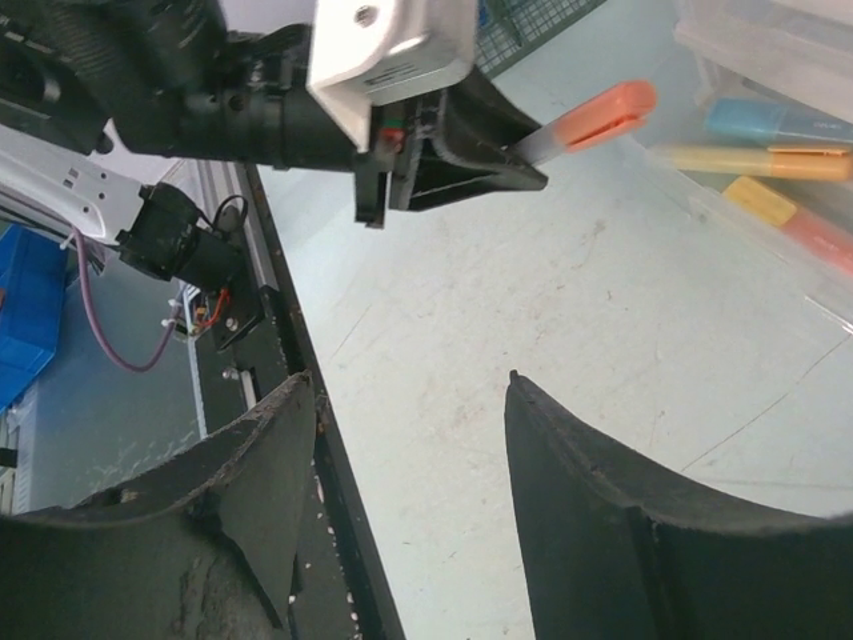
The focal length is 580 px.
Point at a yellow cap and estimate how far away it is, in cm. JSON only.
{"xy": [761, 200], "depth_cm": 33.5}
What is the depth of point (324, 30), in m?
0.172
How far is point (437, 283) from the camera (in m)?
0.492
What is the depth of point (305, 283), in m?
0.595
